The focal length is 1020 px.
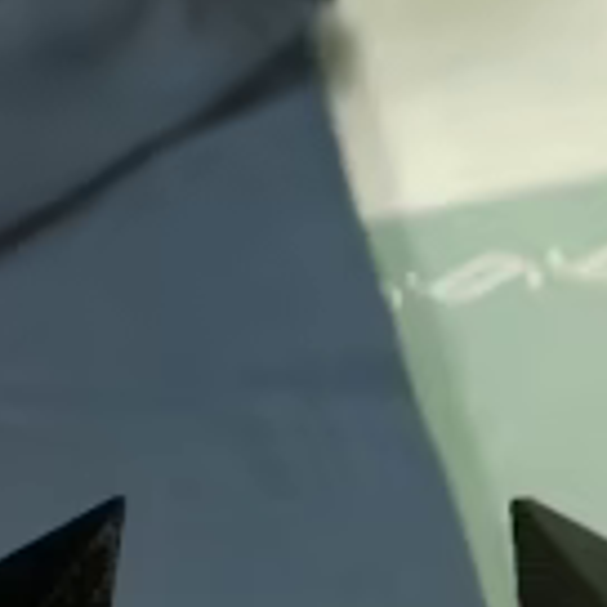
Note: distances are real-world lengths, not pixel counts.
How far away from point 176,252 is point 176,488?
77mm

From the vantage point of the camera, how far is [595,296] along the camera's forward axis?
9.29 inches

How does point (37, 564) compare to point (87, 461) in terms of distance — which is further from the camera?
point (87, 461)

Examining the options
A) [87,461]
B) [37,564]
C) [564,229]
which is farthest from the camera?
[87,461]

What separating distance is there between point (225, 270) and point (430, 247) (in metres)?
0.061

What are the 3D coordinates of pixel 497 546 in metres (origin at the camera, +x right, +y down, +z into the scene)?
(0.052, 0.065, 0.270)

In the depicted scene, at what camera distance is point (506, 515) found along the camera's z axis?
266 millimetres

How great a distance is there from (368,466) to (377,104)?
0.099m

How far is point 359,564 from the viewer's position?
0.293 m

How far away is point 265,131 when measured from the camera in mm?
261

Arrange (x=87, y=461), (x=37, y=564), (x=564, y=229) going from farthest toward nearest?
(x=87, y=461)
(x=564, y=229)
(x=37, y=564)

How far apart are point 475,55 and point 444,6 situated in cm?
1.3

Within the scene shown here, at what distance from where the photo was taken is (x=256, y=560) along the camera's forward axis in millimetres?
310

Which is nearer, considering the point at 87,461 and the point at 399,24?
the point at 399,24

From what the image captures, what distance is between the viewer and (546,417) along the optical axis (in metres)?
0.251

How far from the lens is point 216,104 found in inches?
10.41

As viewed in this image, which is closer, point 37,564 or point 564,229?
point 37,564

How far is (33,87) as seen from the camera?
28.8cm

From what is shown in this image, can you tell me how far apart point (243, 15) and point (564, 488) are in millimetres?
142

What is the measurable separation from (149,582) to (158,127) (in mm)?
150

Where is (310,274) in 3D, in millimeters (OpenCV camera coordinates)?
(2, -8, 270)

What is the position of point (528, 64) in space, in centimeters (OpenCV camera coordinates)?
(5.0, -5.3, 22.7)

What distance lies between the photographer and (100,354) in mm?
311
